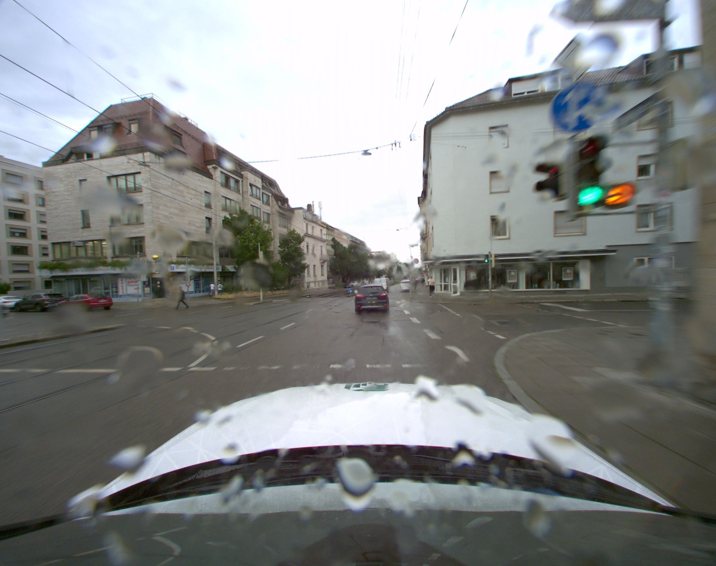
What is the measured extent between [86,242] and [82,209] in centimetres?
340

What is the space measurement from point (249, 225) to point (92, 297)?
16.0 meters

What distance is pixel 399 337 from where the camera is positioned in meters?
7.60

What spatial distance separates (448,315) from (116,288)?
33053 millimetres

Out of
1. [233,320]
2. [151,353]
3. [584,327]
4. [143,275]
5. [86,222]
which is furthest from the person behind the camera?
[86,222]

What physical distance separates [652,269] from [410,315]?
9.19m

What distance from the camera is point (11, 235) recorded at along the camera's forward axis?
41457 mm

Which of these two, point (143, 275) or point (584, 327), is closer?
point (584, 327)

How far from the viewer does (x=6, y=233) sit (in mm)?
41024

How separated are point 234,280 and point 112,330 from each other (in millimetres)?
30267

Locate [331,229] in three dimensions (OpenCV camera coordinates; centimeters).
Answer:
(-920, -1487, 7815)

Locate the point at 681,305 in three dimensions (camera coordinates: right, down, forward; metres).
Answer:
(3.73, 0.28, 3.14)

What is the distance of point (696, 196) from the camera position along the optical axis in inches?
120

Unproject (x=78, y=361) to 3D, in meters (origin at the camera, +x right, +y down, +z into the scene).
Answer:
(-6.04, 1.69, 5.69)

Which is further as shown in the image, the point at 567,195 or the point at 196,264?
the point at 196,264

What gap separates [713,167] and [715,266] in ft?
3.47

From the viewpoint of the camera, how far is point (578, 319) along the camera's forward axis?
32.1 ft

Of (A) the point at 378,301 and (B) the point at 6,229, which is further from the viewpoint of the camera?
(B) the point at 6,229

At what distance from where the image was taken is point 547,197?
12.5 ft

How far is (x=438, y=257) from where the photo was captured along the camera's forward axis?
20.8 meters

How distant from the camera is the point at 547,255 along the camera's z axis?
17.4m

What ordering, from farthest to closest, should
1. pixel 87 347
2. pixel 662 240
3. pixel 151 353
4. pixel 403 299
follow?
pixel 403 299 > pixel 87 347 > pixel 151 353 > pixel 662 240

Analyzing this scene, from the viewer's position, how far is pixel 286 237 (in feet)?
139
